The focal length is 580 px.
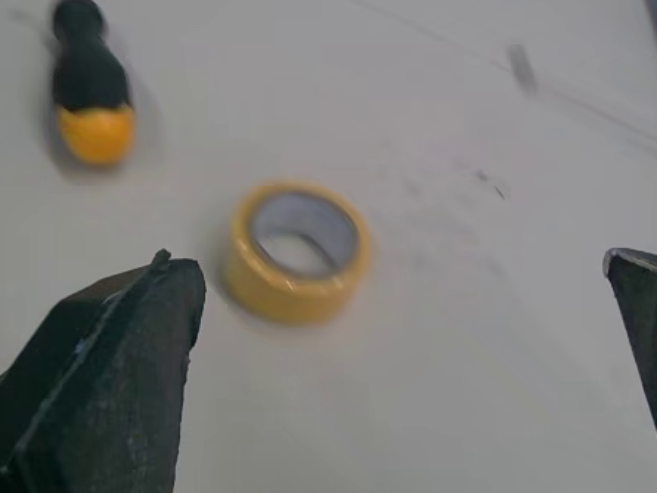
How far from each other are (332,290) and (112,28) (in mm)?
154

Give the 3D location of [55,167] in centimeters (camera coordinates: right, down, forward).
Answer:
(-8.8, -2.6, 19.1)

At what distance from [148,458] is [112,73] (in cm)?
15.8

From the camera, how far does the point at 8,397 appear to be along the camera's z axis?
0.062 meters

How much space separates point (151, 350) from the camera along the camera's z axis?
0.261 feet

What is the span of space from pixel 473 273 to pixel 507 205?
1.94 inches

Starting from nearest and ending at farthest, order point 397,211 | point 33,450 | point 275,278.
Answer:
point 33,450
point 275,278
point 397,211

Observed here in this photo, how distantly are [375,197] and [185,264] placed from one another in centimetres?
13.9

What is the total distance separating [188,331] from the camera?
0.317 ft

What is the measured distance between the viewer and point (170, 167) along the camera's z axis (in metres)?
0.206

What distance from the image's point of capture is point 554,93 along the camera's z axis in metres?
0.334

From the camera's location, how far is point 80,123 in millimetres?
192

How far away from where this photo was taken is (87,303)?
7.4 centimetres

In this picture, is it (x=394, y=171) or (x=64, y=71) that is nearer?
(x=64, y=71)

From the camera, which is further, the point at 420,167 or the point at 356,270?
the point at 420,167

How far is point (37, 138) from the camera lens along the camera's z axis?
19.7 centimetres

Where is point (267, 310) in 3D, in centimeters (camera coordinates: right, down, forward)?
(-1.8, 1.9, 17.8)

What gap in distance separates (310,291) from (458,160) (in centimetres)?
12.0

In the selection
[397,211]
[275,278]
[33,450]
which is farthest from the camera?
[397,211]

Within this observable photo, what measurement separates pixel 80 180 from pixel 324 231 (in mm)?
80

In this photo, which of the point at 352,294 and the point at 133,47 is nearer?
the point at 352,294

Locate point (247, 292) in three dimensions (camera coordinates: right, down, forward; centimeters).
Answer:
(-2.4, 1.4, 17.6)

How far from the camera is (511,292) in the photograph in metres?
0.216
